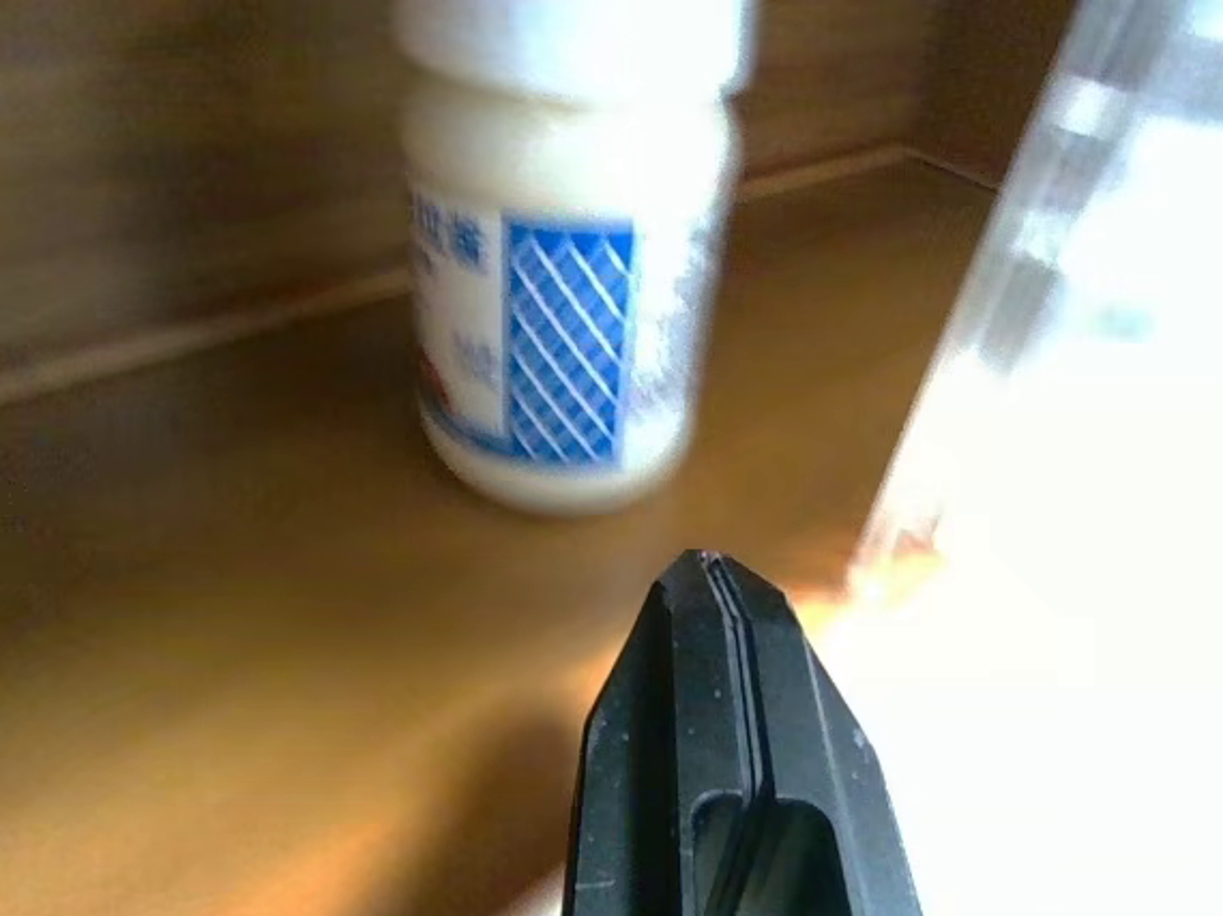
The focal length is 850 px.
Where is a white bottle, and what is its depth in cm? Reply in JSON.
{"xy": [571, 140], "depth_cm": 12.6}
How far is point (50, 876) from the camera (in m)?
0.111
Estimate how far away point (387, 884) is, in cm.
11.3
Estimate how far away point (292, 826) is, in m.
0.119
